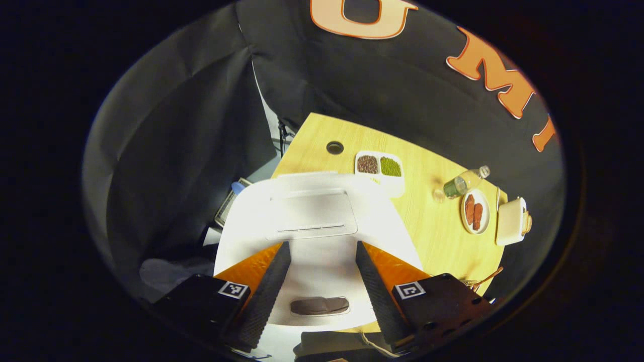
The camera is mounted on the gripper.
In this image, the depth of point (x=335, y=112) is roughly 27 in.
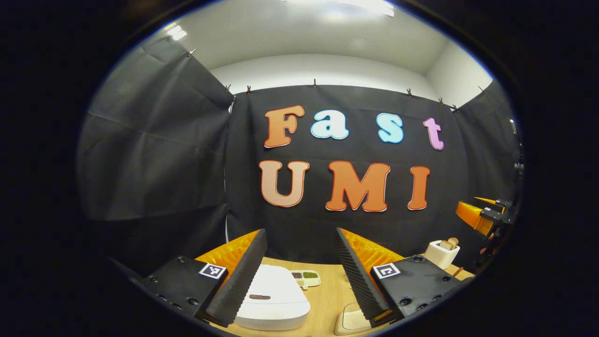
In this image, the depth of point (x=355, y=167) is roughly 31 in.
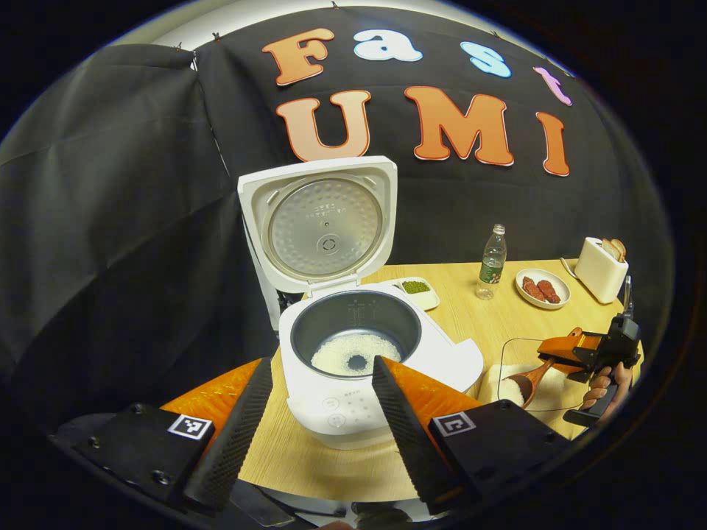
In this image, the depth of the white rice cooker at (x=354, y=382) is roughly 10 in.
